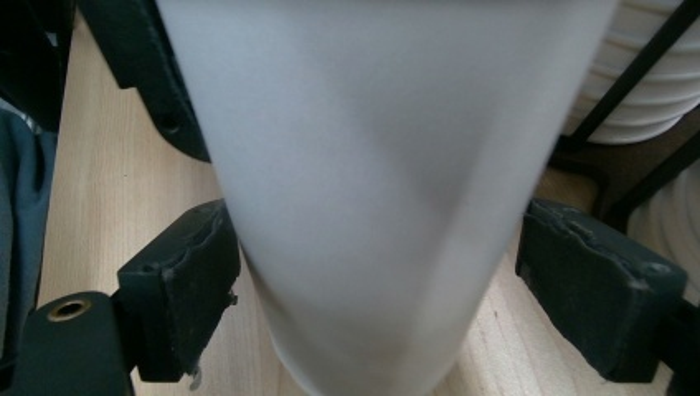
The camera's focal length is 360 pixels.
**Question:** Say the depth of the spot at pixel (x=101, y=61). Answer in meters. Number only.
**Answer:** 0.261

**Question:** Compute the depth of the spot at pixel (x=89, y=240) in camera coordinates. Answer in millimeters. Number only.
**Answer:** 197

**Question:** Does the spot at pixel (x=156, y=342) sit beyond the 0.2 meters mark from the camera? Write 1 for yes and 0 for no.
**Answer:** 0

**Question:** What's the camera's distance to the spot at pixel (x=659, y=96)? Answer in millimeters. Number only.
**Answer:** 141

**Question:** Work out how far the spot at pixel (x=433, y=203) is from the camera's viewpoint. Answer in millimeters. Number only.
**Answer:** 57

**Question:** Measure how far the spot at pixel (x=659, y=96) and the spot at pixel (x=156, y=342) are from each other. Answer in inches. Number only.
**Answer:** 7.4

